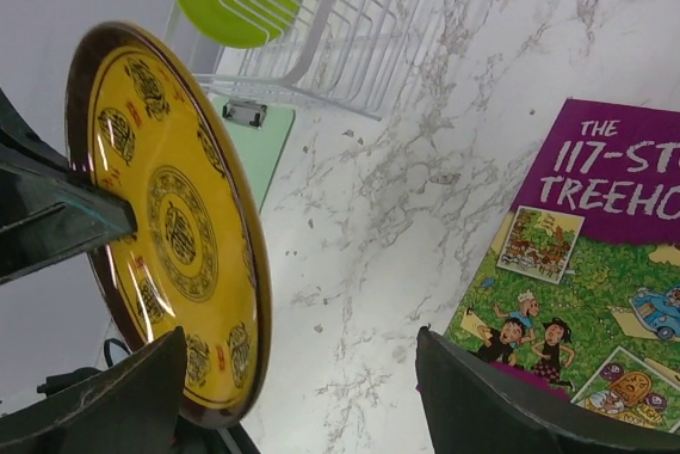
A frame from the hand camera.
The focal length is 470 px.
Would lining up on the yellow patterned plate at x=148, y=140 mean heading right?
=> No
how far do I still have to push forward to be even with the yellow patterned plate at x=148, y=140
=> The yellow patterned plate at x=148, y=140: 0.077 metres.
